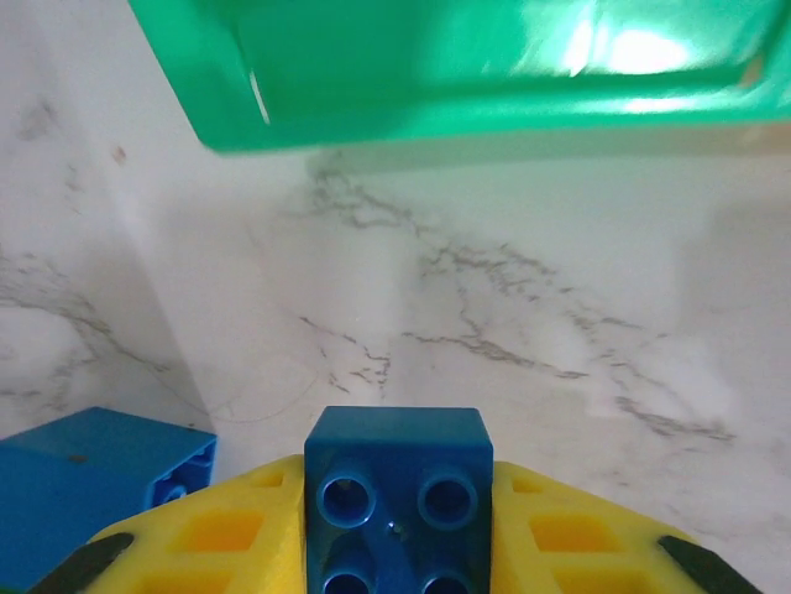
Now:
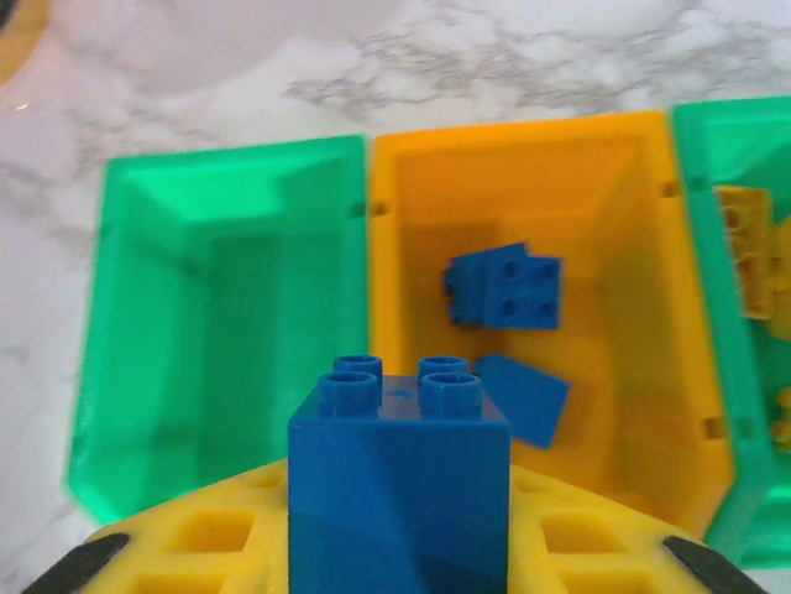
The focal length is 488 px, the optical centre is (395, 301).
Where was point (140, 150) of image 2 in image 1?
out of view
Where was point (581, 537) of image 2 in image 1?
on the gripper
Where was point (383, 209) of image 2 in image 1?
out of view
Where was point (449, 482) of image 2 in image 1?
moved
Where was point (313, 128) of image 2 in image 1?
out of view
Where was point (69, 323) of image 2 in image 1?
out of view
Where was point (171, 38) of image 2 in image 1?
out of view
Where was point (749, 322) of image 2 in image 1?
out of view
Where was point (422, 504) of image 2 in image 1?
moved
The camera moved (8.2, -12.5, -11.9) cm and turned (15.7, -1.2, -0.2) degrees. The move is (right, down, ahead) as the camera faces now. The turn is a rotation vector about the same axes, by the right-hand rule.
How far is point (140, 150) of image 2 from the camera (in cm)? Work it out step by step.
Match in image 1: out of view, so can't triangulate
Depth by eye ≈ 31.0 cm
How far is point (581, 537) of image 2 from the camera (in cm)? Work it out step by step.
Match in image 1: it moves with the camera, so can't triangulate
Depth by eye ≈ 6.8 cm
